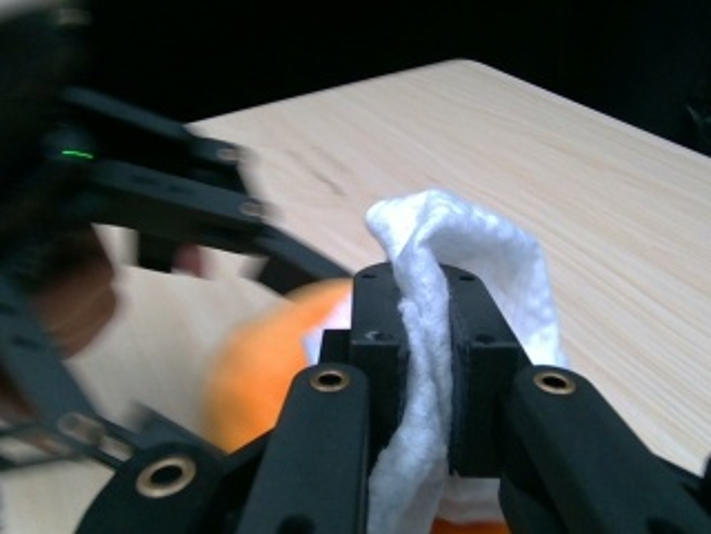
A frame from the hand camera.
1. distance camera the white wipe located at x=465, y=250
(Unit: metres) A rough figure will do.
0.12
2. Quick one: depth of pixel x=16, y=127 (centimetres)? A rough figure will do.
13
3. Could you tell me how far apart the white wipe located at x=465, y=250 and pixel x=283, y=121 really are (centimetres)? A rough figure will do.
43
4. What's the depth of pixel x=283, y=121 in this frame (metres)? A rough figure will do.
0.51
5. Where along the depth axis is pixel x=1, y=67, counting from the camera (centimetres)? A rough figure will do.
11
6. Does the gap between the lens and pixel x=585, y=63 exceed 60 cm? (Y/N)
Y.
